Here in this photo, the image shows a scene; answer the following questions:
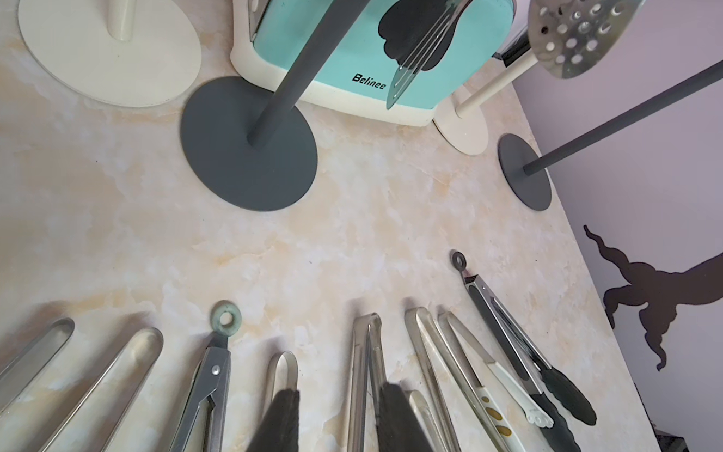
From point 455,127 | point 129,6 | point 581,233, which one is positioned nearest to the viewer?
point 129,6

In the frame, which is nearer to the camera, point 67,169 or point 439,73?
point 67,169

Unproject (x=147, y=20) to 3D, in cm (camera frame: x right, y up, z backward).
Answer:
(-20.1, 18.0, -31.5)

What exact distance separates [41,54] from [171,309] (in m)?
0.21

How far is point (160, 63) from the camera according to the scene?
31.2 centimetres

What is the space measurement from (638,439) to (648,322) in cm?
19.8

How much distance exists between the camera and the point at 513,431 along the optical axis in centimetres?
41.5

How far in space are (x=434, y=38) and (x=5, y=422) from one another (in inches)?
12.84

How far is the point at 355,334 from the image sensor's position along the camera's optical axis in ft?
1.16

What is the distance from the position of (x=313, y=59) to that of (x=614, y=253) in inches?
28.39

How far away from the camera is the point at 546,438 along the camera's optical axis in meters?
0.47

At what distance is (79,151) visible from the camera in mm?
257

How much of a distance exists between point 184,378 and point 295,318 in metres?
0.10

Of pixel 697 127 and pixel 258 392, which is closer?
pixel 258 392

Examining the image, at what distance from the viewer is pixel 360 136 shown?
0.45 meters

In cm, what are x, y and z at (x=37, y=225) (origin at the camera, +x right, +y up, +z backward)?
(-22.1, 0.1, -23.1)

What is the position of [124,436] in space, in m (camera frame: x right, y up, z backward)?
(-0.153, -0.126, -0.230)

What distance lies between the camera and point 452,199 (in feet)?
1.70

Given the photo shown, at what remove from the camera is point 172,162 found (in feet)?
0.98

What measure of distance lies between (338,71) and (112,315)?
28.5cm

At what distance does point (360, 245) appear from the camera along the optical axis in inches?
15.54

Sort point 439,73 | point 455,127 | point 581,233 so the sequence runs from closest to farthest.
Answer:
point 439,73
point 455,127
point 581,233

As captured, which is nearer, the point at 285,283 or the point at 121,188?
the point at 121,188
